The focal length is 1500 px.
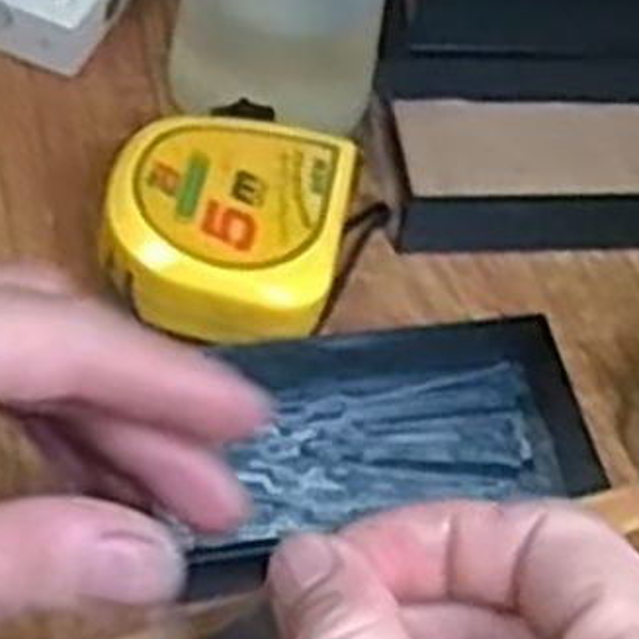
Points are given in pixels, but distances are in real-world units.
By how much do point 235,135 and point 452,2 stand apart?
8.6 cm

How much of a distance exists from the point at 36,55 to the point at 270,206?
11.2 centimetres

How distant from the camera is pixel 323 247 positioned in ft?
1.371

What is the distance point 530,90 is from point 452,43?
0.036 meters

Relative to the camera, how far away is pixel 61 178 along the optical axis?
46.0 centimetres

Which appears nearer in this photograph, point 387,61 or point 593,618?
point 593,618

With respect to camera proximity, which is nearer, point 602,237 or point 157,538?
point 157,538

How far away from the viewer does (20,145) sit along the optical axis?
1.537 ft

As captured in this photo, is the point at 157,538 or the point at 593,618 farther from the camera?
the point at 157,538

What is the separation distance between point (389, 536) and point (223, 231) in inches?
5.74

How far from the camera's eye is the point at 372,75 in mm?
477

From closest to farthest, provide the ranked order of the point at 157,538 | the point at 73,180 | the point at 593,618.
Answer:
the point at 593,618
the point at 157,538
the point at 73,180

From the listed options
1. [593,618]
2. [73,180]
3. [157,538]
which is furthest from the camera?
[73,180]

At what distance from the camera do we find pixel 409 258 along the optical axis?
0.462 metres

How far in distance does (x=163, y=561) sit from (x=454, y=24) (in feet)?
0.797

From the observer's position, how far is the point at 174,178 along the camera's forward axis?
1.381ft

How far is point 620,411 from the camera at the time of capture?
0.438m

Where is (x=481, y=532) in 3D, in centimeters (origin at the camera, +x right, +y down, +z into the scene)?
(3.0, 3.9, 28.4)

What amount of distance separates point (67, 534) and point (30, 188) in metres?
0.195

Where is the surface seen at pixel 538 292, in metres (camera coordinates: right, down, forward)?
(0.067, -0.009, 0.464)

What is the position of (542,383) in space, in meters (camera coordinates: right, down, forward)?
(0.063, 0.018, 0.431)

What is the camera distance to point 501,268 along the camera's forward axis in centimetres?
46.6

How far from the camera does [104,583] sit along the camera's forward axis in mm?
286
